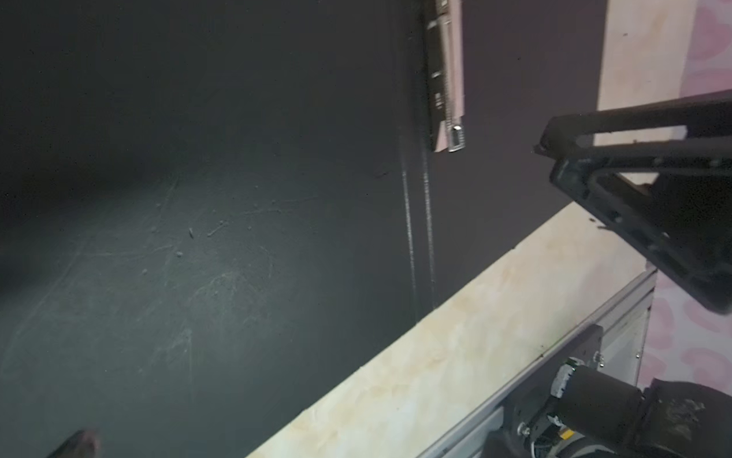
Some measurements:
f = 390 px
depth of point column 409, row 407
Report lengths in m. 0.292
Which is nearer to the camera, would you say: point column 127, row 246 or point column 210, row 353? point column 127, row 246
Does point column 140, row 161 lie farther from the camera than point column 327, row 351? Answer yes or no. no
